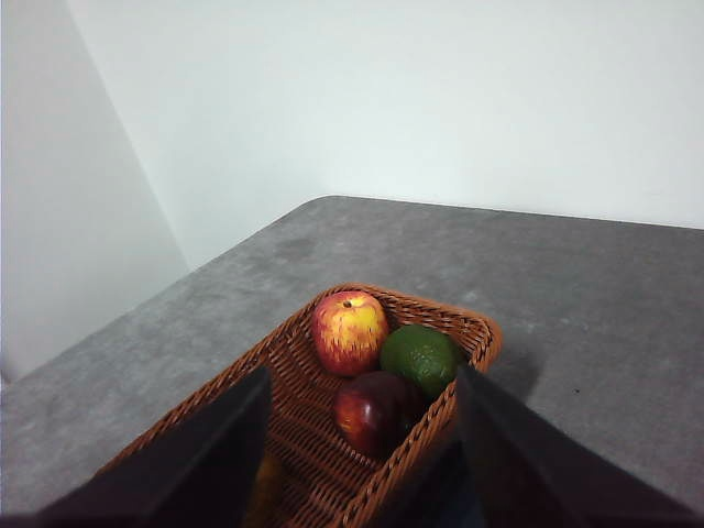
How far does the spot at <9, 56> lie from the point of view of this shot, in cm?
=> 96.1 centimetres or so.
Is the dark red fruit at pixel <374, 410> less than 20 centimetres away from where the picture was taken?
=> No
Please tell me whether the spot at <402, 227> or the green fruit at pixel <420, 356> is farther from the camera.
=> The spot at <402, 227> is further.
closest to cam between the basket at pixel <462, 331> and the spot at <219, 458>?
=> That's the spot at <219, 458>.
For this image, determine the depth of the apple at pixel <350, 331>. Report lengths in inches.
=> Estimated at 16.5 inches.
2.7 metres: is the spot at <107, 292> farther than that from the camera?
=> No
